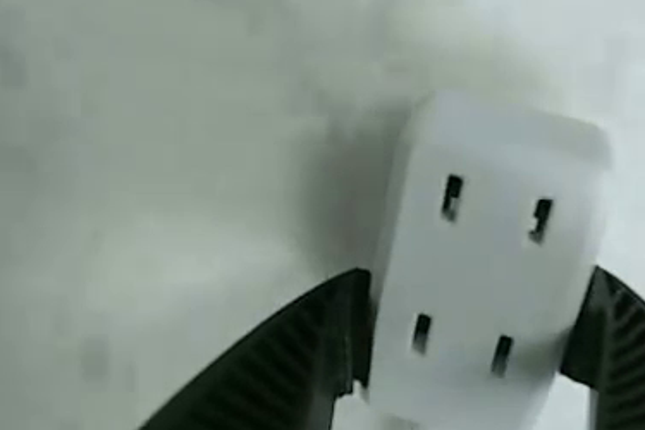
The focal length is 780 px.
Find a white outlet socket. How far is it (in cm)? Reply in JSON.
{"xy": [491, 260], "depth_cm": 11.9}
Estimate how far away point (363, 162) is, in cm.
15.3
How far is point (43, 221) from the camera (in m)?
0.16
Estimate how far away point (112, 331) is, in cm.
16.1
